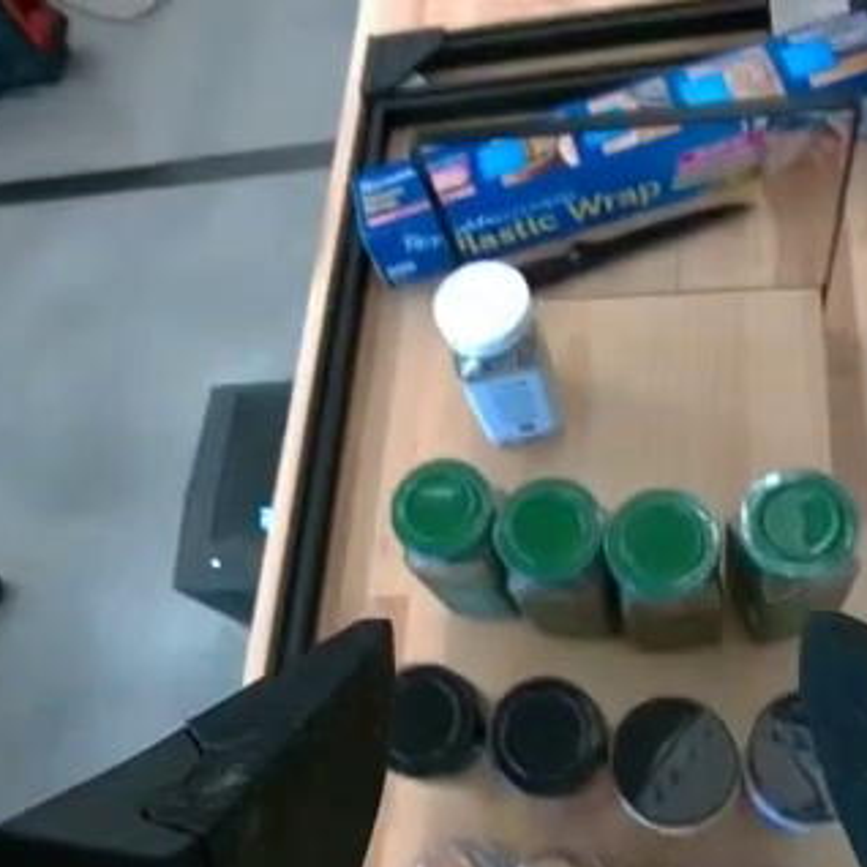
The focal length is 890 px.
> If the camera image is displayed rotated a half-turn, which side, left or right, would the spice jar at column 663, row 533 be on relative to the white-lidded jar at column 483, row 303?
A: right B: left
B: left
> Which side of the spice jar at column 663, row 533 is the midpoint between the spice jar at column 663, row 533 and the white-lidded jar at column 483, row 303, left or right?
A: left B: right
A: left
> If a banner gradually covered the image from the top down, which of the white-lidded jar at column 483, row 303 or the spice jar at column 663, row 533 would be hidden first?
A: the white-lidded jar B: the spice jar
A: the white-lidded jar
